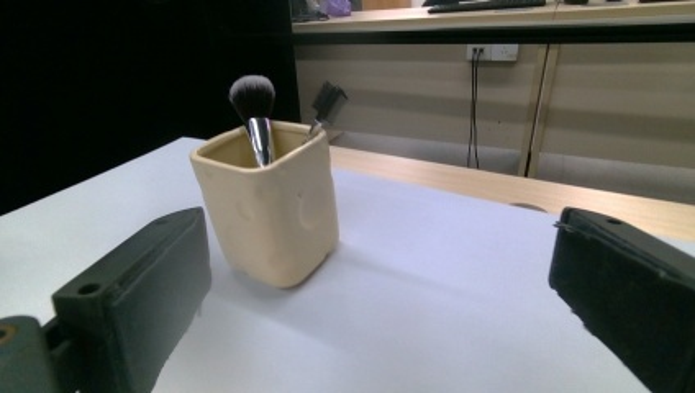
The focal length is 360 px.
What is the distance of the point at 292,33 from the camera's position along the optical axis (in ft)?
4.127

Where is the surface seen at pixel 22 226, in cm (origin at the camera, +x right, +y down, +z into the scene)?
(-37.2, 3.6, 40.5)

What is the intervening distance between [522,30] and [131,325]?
1.036 meters

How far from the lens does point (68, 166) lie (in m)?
1.100

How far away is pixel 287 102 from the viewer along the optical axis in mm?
1429

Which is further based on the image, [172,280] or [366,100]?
[366,100]

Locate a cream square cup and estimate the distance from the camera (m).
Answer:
[269, 210], 0.237 m

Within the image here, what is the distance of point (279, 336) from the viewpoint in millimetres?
243

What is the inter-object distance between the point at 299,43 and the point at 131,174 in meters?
0.894

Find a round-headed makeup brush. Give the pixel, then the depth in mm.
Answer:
(254, 102), 281 mm

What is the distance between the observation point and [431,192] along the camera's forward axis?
381 mm

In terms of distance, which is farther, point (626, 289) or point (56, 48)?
point (56, 48)

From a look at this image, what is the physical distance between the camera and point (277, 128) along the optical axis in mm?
297

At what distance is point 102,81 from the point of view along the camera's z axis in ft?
3.753

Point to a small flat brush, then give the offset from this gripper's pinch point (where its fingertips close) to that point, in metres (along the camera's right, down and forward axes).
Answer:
[328,102], offset (-0.022, -0.074, 0.144)

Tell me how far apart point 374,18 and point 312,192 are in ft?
4.303

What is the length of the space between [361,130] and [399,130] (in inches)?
7.69

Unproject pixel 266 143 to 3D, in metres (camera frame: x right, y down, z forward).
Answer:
(-0.064, -0.042, 0.282)

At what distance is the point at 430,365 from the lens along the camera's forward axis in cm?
21.3

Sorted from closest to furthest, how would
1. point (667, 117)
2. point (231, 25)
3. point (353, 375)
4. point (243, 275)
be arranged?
point (353, 375), point (243, 275), point (667, 117), point (231, 25)
